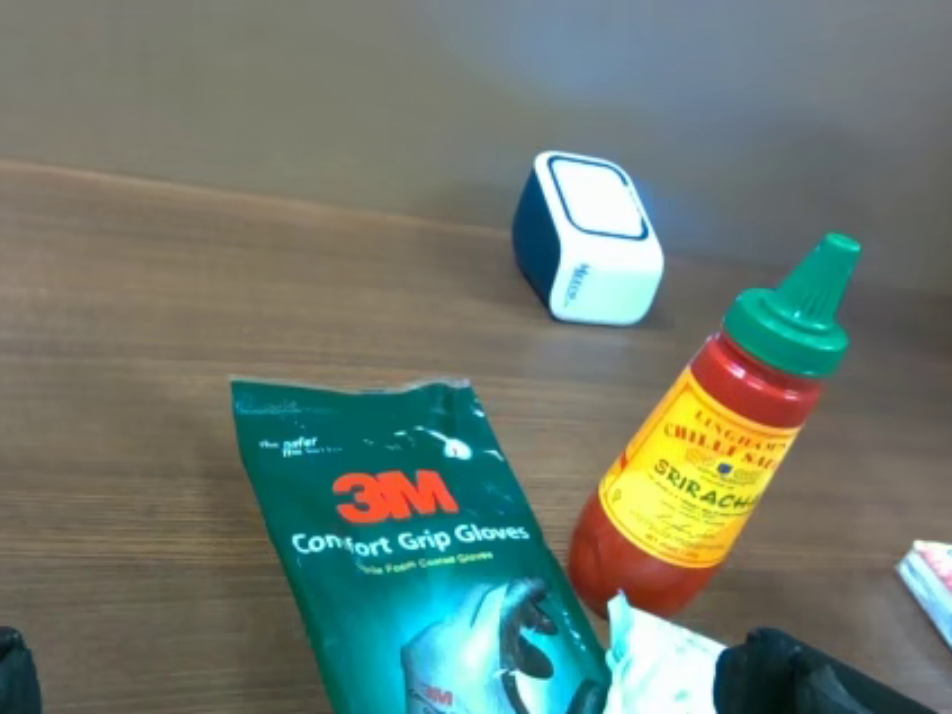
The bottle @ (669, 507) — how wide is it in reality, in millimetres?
Approximately 51 mm.

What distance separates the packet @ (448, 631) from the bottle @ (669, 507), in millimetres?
Approximately 105 mm.

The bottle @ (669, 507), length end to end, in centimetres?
Approximately 18.1 cm.

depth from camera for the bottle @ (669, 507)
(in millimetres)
Approximately 300 mm.

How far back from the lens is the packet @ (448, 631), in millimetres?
Approximately 282 mm.

